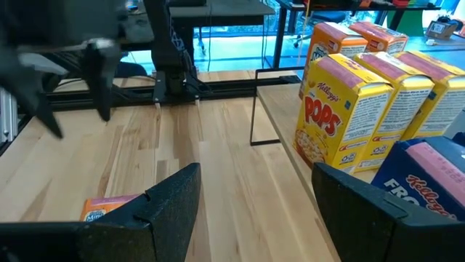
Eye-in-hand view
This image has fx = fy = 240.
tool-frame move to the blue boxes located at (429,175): right 9.5 cm, down 1.2 cm, forward 1.7 cm
